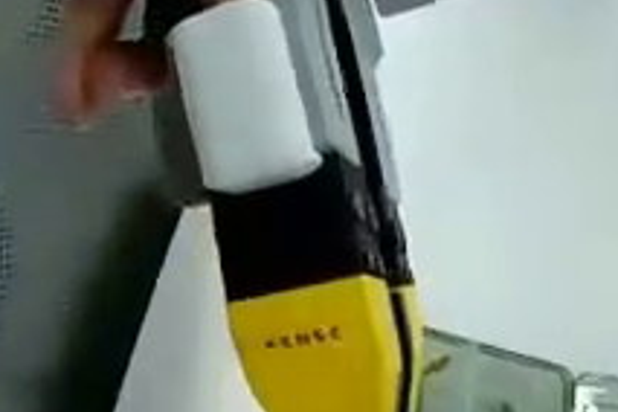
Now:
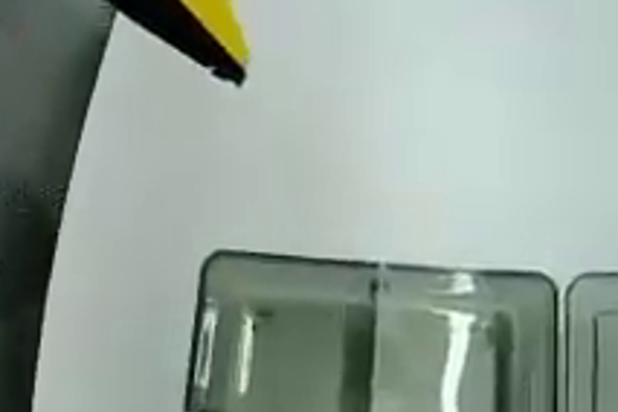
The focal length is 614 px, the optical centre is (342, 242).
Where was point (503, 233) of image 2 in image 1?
[510, 345]
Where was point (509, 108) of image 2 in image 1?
[519, 258]
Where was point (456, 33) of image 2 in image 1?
[488, 194]
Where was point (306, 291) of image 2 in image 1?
hidden
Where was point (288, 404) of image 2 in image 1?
out of view
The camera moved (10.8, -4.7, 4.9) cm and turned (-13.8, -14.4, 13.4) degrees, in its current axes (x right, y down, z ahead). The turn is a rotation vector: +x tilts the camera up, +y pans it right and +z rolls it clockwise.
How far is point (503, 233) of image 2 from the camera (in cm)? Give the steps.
Match in image 1: (510, 345)
Lens distortion: too large to triangulate
Depth ≈ 24.8 cm
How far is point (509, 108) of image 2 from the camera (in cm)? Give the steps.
Match in image 1: (519, 258)
Lens distortion: too large to triangulate
Depth ≈ 26.6 cm
